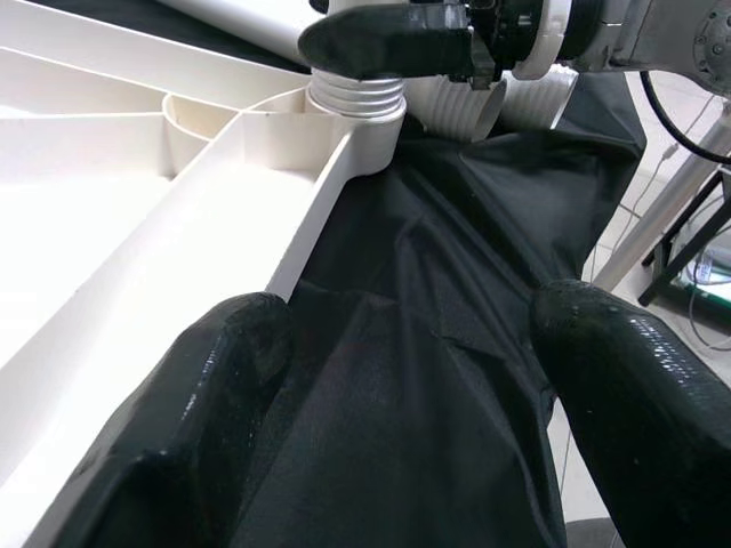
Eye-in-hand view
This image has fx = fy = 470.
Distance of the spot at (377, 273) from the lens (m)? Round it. From the lens, the spot at (377, 273) is about 0.21 m away.
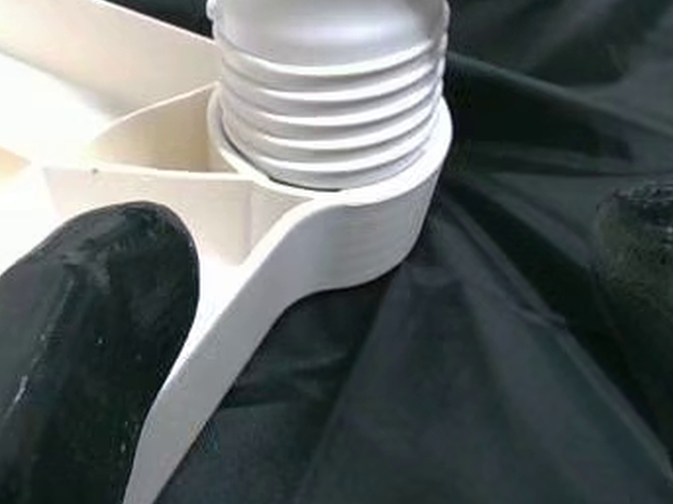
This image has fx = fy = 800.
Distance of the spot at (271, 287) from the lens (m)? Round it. From the lens, the spot at (271, 287) is about 0.16 m away.
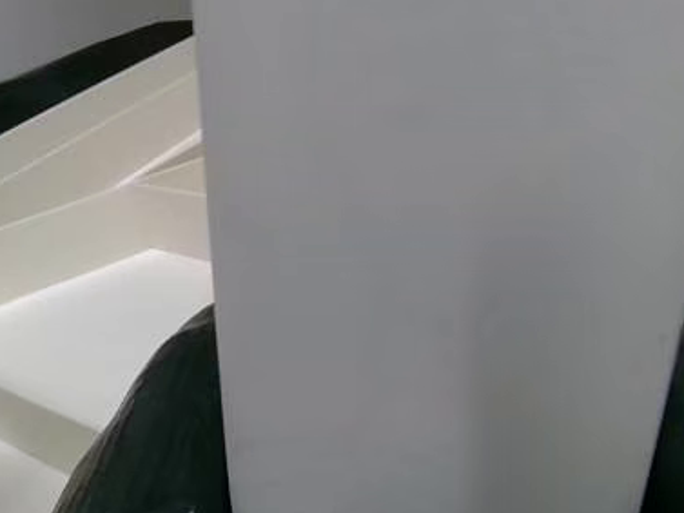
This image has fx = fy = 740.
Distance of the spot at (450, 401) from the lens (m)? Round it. From the lens, the spot at (450, 401) is about 0.05 m away.
